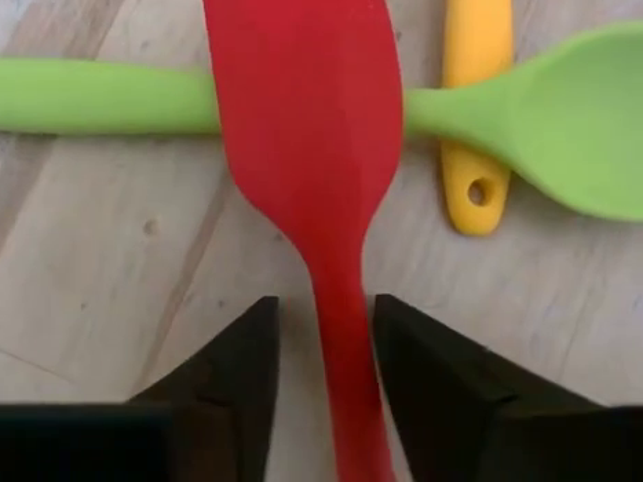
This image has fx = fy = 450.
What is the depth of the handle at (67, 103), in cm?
9.4
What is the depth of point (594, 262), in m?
0.102
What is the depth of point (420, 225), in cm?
10.1
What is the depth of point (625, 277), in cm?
10.2
